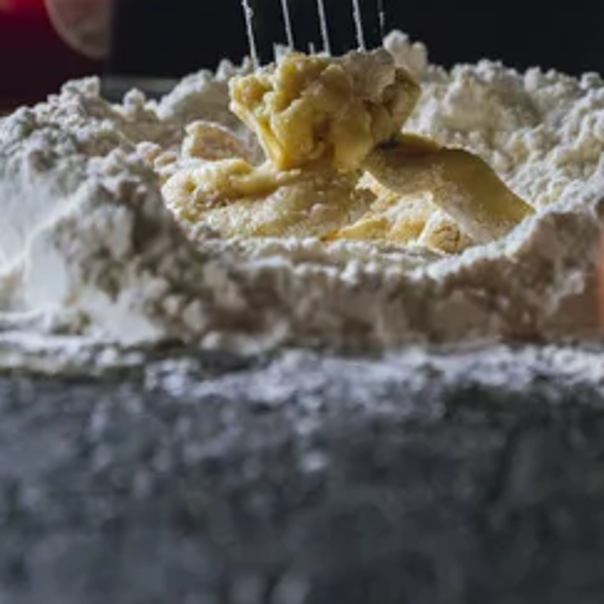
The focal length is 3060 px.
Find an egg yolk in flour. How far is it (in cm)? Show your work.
Pixel: (334, 165)
Opposite edges: (160, 155), (528, 205)
Apparent span = √((528 - 160)² + (205 - 155)²) = 371 px
Physical span ≈ 7.6 cm
Distance = focal length · physical span / apparent span = 3060 · 7.6 / 371 = 62.7 cm
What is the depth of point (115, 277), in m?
0.57
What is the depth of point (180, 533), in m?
0.49
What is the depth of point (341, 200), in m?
0.63
